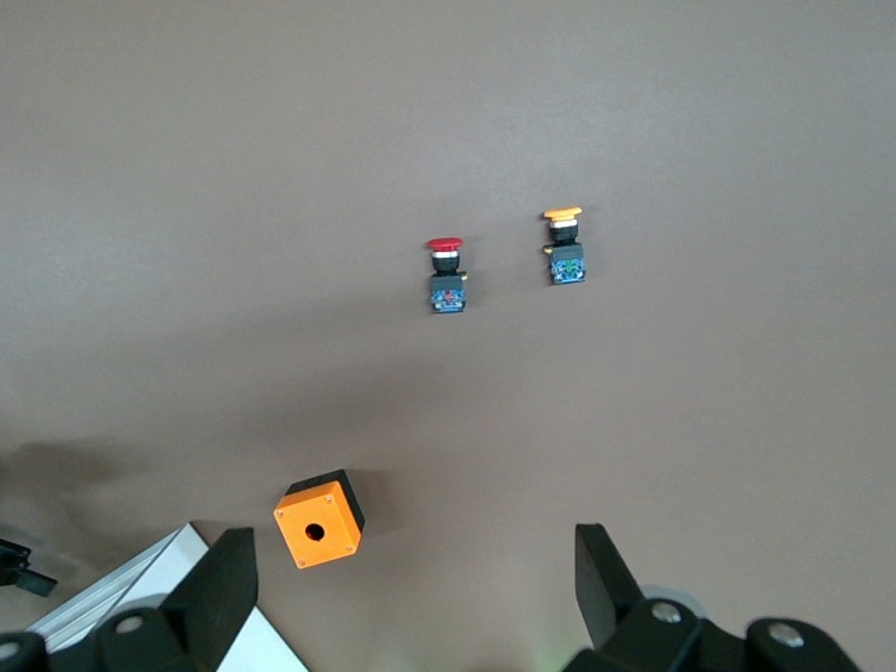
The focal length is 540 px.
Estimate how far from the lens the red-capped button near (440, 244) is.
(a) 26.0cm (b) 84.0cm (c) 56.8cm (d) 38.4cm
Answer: (c) 56.8cm
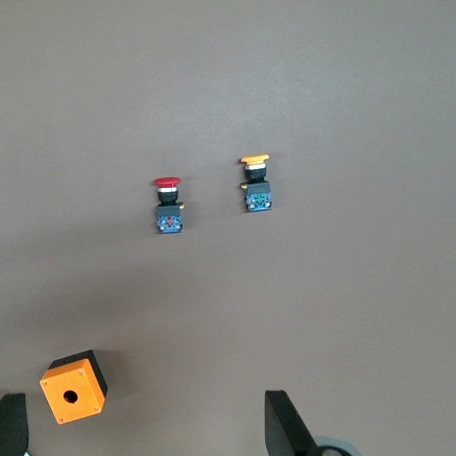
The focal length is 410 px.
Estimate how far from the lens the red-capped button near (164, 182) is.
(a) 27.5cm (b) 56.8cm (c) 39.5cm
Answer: (b) 56.8cm
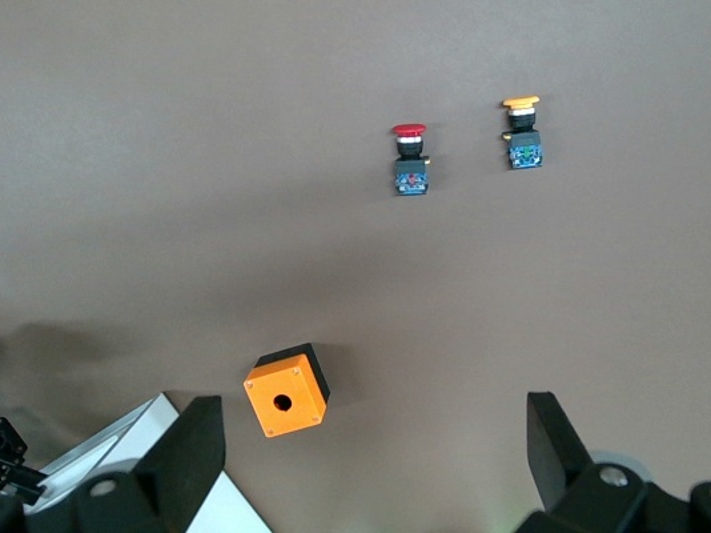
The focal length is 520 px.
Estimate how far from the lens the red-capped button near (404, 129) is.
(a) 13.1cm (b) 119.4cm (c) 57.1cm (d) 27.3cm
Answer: (c) 57.1cm
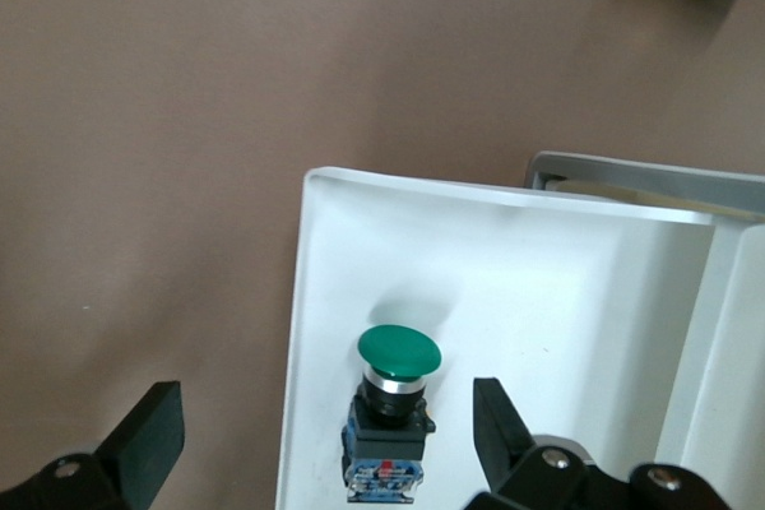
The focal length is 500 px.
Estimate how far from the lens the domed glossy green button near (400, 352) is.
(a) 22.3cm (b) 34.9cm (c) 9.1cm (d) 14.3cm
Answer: (a) 22.3cm
